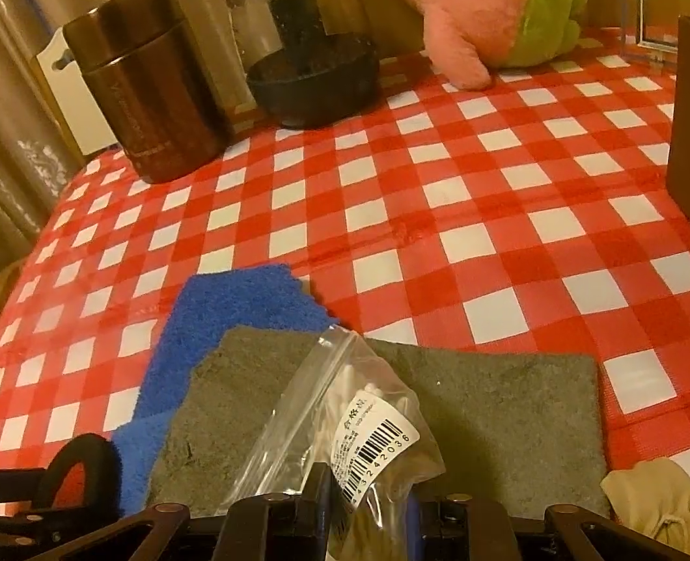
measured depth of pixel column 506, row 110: 14.4 inches.
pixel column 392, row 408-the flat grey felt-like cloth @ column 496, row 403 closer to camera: Pixel column 392, row 408.
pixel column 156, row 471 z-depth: 7.0 inches.
